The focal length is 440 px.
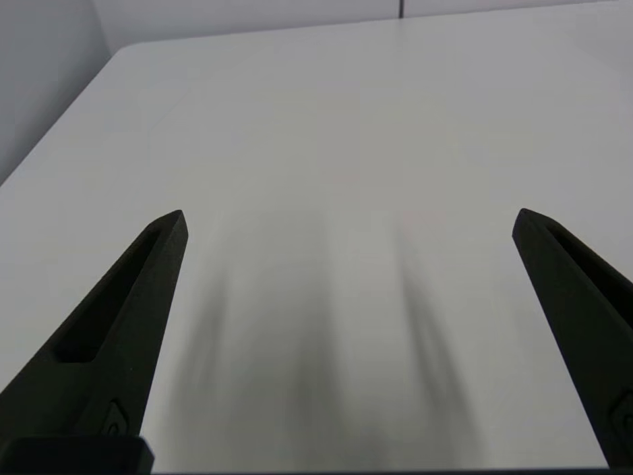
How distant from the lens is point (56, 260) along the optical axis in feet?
0.944

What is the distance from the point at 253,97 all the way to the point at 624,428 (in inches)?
16.61

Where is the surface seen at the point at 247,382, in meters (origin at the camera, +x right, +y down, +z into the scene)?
(-0.033, 0.070, 0.207)

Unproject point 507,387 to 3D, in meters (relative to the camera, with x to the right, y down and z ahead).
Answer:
(0.086, 0.068, 0.193)

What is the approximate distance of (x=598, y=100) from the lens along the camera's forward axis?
374mm

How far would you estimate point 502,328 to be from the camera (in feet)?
0.706

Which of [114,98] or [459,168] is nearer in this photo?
[459,168]

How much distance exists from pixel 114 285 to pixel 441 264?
19.7 centimetres

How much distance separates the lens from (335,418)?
0.624ft

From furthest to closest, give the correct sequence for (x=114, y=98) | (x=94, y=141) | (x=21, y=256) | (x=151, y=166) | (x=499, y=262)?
(x=114, y=98) > (x=94, y=141) > (x=151, y=166) > (x=21, y=256) > (x=499, y=262)

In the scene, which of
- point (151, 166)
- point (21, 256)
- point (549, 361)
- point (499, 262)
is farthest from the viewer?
point (151, 166)

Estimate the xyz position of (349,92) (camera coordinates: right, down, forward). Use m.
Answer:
(0.033, -0.142, 0.428)

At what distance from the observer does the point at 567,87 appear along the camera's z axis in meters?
0.396

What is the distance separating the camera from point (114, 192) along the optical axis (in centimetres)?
34.0

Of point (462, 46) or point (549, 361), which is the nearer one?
point (549, 361)

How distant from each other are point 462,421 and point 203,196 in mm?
230

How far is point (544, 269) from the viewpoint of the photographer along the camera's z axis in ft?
0.345

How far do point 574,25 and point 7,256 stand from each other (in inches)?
24.16

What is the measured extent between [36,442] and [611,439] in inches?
3.81

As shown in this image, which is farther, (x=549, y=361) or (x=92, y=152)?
(x=92, y=152)

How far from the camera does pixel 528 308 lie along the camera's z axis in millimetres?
222

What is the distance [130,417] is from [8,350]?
0.677 ft

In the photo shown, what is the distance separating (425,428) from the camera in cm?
18.3
